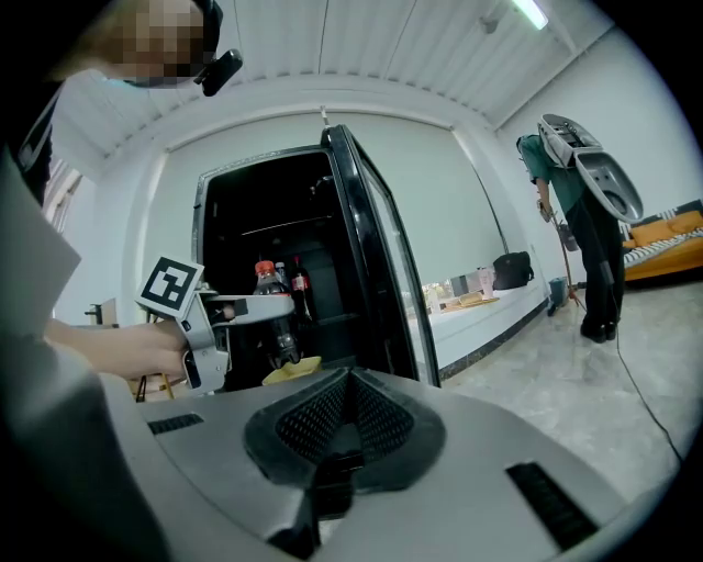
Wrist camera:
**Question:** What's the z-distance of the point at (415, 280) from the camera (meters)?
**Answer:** 0.59

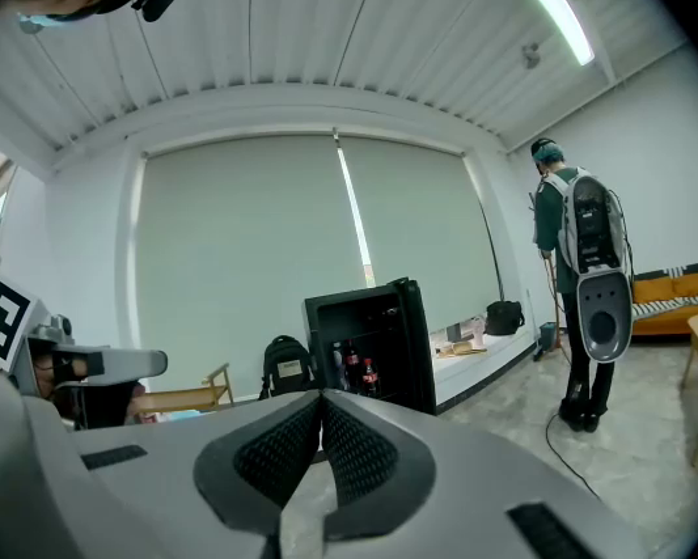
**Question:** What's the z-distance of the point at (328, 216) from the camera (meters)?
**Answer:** 1.50

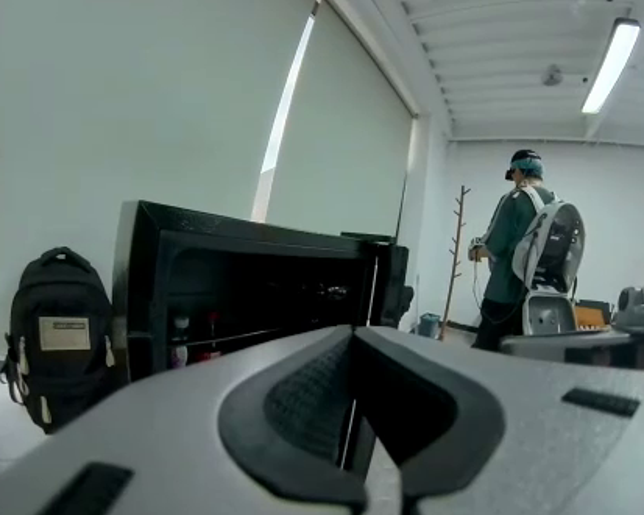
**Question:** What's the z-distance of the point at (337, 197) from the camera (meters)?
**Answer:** 1.48

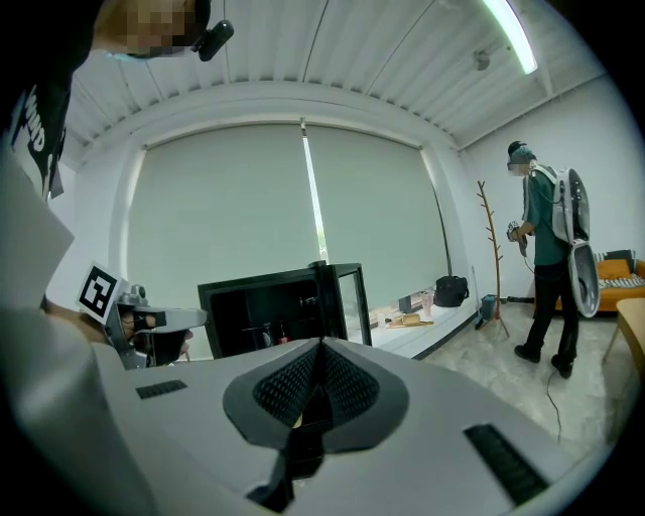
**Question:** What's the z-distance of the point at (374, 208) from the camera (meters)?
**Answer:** 1.40

